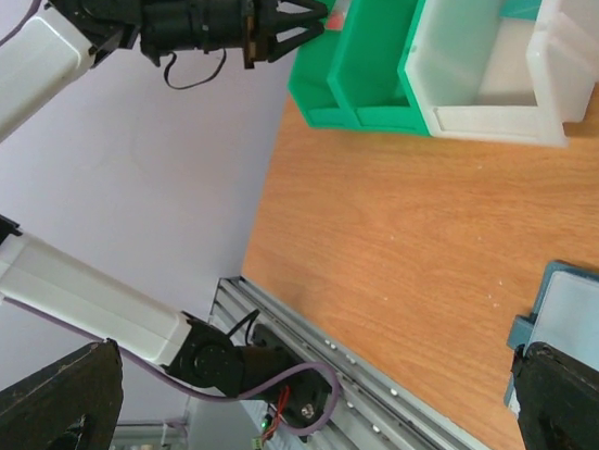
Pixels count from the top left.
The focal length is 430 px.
Q: Give the horizontal offset in the image from the fingertips to the teal credit card. Use millimetres. Roughly is fine.
A: 165mm to the right.
Q: In the wrist camera's image, what's the vertical gap between the teal credit card and the gripper's pointing direction? Use millimetres. Roughly is fine.
A: 75mm up.
Q: Would a 160mm advance of the TCP along its approach vector fall short of the teal credit card? True or false?
A: True.
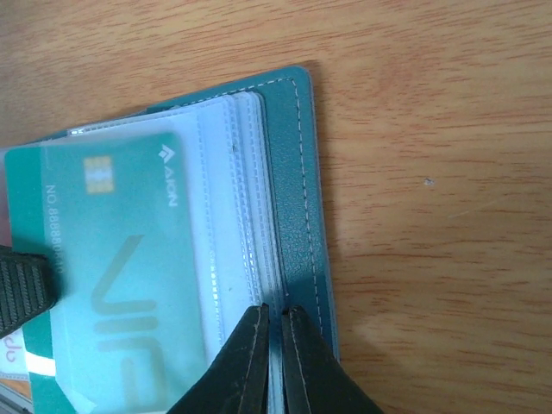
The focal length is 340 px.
Q: Give the horizontal offset in the image from the fingertips to the teal credit card. Use millimetres. Roughly is fine.
A: 54mm to the left.
Q: In the wrist camera's image, what's the vertical gap between the teal credit card and the gripper's pointing direction? Use millimetres. Roughly is fine.
A: 27mm up.
Q: Would a 50mm advance of the TCP along its approach vector fall short of the teal credit card? True or false?
A: False.
